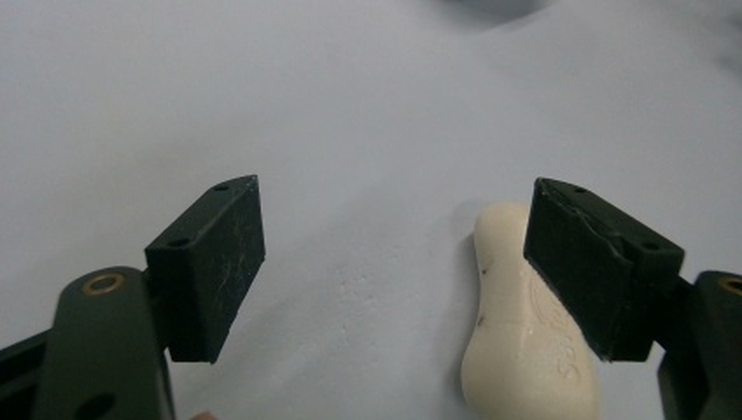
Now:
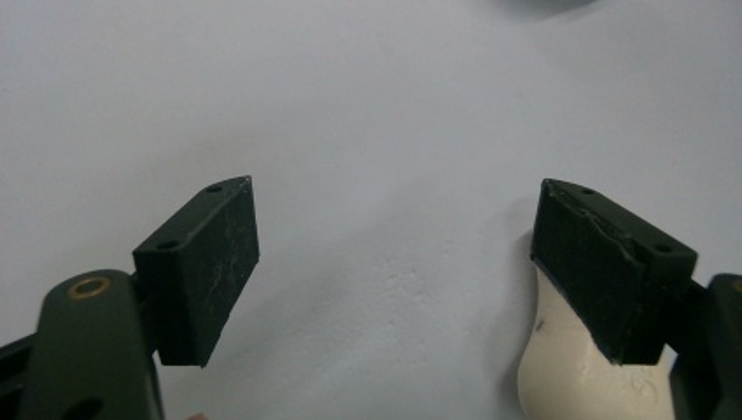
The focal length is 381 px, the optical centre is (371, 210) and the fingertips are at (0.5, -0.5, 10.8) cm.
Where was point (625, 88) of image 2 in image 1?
[558, 94]
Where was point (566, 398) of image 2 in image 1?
[502, 386]
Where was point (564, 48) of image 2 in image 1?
[504, 57]
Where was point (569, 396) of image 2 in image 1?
[505, 385]
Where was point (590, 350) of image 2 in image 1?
[524, 342]
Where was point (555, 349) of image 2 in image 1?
[493, 342]
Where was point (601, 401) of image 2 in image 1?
[532, 387]
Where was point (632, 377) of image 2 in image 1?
[559, 362]
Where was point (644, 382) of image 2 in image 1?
[569, 366]
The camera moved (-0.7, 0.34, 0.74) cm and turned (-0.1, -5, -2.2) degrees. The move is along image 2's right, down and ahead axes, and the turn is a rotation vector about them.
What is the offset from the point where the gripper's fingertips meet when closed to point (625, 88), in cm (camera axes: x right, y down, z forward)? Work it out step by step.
Match in image 1: (558, 94)
Lens distortion: small
With the camera's turn undone = (558, 94) rotated by (0.1, 5, 2.2) degrees = (606, 96)
Shift in x = 606 − 625 = -19 px
Pixels from centre = 606 − 371 = 235 px
Depth = (focal length × move right − pixels from centre × move ahead) ÷ shift = (381 × (-0.7) − 235 × 0.74) ÷ (-19) = (-266.7 − 173.9) ÷ (-19) = -440.6 ÷ (-19) = 23.2 cm
Right of the camera ≈ 15.7 cm
Down from the camera ≈ -7.5 cm
From the fingertips = (right, down, depth) − fingertips = (15.7, -7.5, 23.2) − (0.5, -0.5, 10.8) = (15.2, -7.0, 12.4) cm
Between the fingers? no
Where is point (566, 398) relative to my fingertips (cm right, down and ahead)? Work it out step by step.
Match in image 1: (502, 386)
Lens distortion: small
With the camera's turn undone = (502, 386) rotated by (0.1, 5, 2.2) degrees = (533, 397)
Shift in x = 533 − 566 = -33 px
Pixels from centre = 533 − 371 = 162 px
Depth = (focal length × move right − pixels from centre × move ahead) ÷ shift = (381 × (-0.7) − 162 × 0.74) ÷ (-33) = (-266.7 − 119.88) ÷ (-33) = -386.58 ÷ (-33) = 11.7 cm
Right of the camera = (x − centre x) × depth ÷ focal length = (566 − 371) × 11.7 ÷ 381 = 6.0 cm
Down from the camera = (y − centre y) × depth ÷ focal length = (398 − 210) × 11.7 ÷ 381 = 5.8 cm
From the fingertips = (right, down, depth) − fingertips = (6.0, 5.8, 11.7) − (0.5, -0.5, 10.8) = (5.5, 6.3, 0.9) cm
Between the fingers? no
